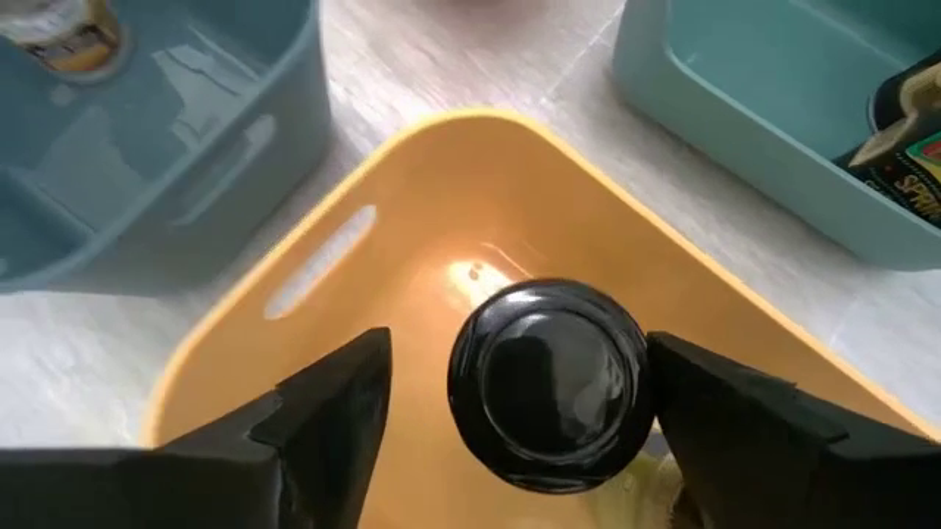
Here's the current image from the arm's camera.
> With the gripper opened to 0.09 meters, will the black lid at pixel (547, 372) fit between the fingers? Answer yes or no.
yes
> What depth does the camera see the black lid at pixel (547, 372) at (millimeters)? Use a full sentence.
The range from the camera to the black lid at pixel (547, 372) is 97 millimeters.
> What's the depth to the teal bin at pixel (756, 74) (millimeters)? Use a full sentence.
From where the picture was taken, the teal bin at pixel (756, 74) is about 249 millimeters away.
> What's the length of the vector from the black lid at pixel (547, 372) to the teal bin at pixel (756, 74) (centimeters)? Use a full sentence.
A string stretched from the black lid at pixel (547, 372) to the teal bin at pixel (756, 74) would measure 23.6 centimeters.
